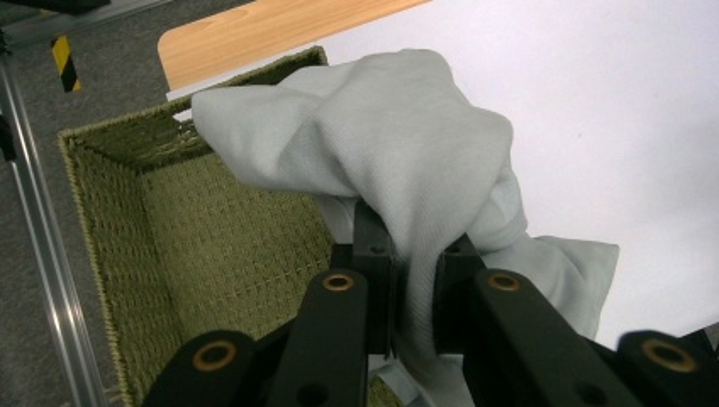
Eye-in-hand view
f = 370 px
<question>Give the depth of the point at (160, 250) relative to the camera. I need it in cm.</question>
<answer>Around 42.8 cm.</answer>
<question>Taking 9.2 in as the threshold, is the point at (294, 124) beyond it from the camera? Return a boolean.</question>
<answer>false</answer>
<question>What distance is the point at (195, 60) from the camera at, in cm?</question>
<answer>Looks like 48.9 cm.</answer>
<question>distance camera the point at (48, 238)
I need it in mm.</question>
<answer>The point at (48, 238) sits about 1078 mm away.</answer>
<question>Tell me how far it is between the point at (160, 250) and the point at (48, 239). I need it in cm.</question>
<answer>94.7 cm or so.</answer>
